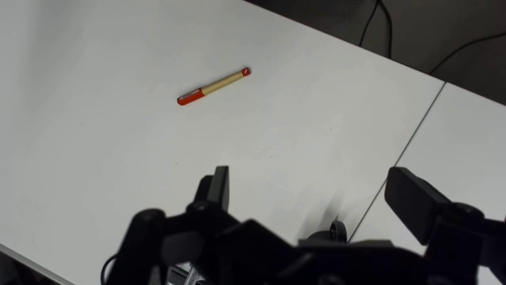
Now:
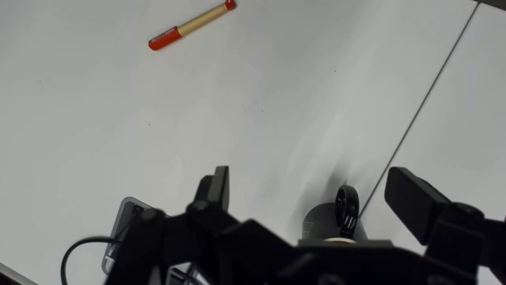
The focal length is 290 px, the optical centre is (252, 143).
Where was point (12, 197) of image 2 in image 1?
[57, 218]
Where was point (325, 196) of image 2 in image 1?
[322, 224]
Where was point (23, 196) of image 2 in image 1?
[66, 217]
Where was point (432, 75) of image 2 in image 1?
[407, 135]
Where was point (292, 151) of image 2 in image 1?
[295, 189]
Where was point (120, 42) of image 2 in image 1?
[152, 96]
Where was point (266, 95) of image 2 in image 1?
[274, 145]
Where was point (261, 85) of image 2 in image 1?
[270, 136]
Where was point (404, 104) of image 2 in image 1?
[386, 157]
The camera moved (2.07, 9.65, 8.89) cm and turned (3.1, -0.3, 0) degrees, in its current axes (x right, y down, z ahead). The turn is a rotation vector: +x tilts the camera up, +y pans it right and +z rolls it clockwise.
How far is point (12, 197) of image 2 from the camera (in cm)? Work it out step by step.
Match in image 1: (57, 218)
Lens distortion: small
With the camera's turn undone = (57, 218) rotated by (-3.1, 0.3, 0) degrees = (56, 235)
Parallax in x = 56 - 12 = 44 px
Pixels from centre = 56 - 252 = -196 px
Depth = (focal length · move right - pixels from centre · move ahead) / parallax = (290 · 2.07 - (-196) · 8.89) / 44 = (600.3 - (-1742.44)) / 44 = 2342.74 / 44 = 53.2 cm
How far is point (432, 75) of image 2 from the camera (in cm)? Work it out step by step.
Match in image 1: (407, 135)
Lens distortion: small
With the camera's turn undone = (407, 135) rotated by (-3.1, 0.3, 0) degrees = (409, 151)
Parallax in y = 151 - 75 = 76 px
Pixels from centre = 151 - 143 = 8 px
Depth = (focal length · move down - pixels from centre · move ahead) / parallax = (290 · 9.65 - 8 · 8.89) / 76 = (2798.5 - 71.12) / 76 = 2727.38 / 76 = 35.9 cm
